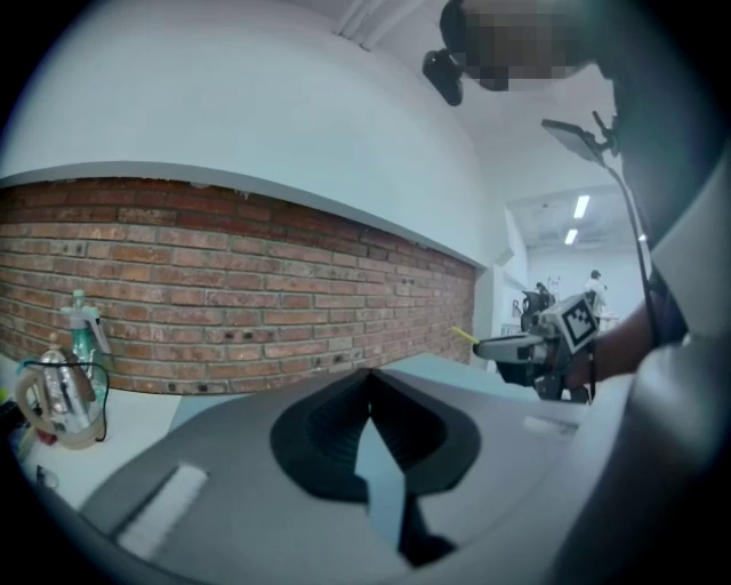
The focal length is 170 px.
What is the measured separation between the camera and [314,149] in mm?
463

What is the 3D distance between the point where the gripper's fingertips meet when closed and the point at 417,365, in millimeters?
834

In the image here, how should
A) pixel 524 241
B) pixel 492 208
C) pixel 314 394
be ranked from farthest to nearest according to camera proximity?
1. pixel 524 241
2. pixel 492 208
3. pixel 314 394

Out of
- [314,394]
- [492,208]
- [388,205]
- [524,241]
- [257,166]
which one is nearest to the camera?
[314,394]

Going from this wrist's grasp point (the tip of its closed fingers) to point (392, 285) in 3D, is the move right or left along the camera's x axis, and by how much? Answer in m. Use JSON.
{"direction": "right", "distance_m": 0.125}

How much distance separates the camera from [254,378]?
48.1 centimetres

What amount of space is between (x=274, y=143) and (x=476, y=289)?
6.171 ft

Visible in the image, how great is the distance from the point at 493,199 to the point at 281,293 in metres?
2.082

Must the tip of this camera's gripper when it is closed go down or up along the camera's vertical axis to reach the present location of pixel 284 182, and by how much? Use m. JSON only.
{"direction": "up", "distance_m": 0.348}

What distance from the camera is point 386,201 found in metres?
0.649

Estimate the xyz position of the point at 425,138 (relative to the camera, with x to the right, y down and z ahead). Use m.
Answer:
(0.377, -0.936, 0.865)

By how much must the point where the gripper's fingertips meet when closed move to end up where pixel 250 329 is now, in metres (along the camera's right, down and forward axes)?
(-0.376, 0.085, 0.376)

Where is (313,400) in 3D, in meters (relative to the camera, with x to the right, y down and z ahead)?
(-0.024, 0.052, 0.069)

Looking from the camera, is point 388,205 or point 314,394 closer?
point 314,394

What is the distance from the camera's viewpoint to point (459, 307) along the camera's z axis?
1358 millimetres

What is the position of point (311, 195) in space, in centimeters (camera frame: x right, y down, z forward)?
(-16.9, -28.0, 48.7)

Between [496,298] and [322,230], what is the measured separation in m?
1.737

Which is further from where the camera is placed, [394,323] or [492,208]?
[492,208]

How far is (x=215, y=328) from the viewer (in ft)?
1.379

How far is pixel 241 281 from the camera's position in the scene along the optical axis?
473 millimetres

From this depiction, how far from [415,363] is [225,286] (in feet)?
2.905

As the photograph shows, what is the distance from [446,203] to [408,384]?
1.140 metres

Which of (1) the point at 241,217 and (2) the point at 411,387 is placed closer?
(2) the point at 411,387

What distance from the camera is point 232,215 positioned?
44.7 cm

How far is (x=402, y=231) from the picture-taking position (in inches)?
30.16

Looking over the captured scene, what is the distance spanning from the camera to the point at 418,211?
2.551 ft

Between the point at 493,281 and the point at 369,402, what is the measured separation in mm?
1842
